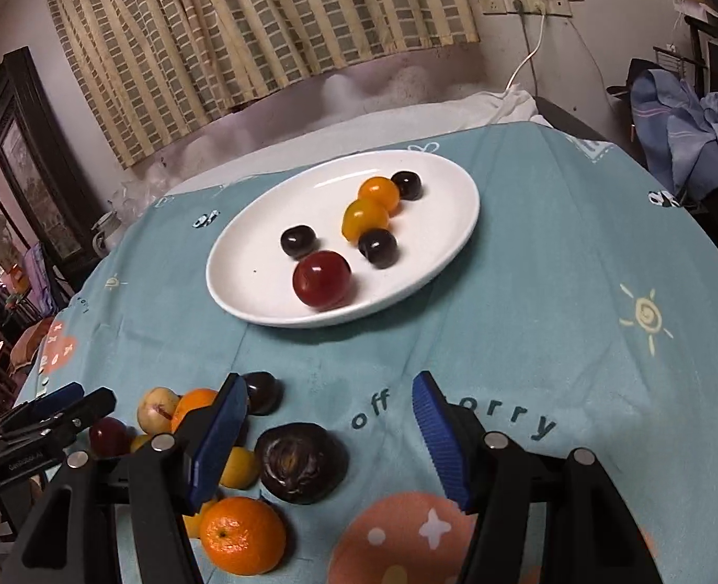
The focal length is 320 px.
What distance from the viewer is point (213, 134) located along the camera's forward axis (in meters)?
1.044

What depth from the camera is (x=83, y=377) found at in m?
0.254

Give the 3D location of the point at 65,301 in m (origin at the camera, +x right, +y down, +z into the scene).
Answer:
(-1.758, 0.052, 1.331)

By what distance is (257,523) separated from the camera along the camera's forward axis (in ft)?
0.378

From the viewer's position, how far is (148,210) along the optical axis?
23.32 inches

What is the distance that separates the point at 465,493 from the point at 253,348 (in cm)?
20.0

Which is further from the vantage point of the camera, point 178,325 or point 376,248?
point 178,325

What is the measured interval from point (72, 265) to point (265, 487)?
1.938m

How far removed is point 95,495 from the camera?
0.146 feet

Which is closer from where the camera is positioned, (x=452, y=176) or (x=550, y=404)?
(x=550, y=404)

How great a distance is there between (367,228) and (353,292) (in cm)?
5.6

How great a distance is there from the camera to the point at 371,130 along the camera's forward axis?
512 mm

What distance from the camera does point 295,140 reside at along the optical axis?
0.601 metres

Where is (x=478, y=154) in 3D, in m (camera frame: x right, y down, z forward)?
(0.135, -0.151, 0.317)

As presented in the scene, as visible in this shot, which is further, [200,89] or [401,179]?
[200,89]

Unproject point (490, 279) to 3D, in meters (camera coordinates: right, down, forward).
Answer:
(0.090, -0.009, 0.207)

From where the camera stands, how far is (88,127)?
0.955 meters

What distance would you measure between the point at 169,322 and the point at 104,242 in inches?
36.13

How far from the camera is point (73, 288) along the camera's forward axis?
141.0 centimetres

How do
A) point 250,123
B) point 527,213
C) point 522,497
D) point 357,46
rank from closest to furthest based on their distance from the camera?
point 522,497
point 527,213
point 357,46
point 250,123

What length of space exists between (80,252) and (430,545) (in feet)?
6.212

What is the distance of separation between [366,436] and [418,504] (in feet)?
0.159

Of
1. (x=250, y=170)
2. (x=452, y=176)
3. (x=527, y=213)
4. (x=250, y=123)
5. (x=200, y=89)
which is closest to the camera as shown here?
(x=527, y=213)
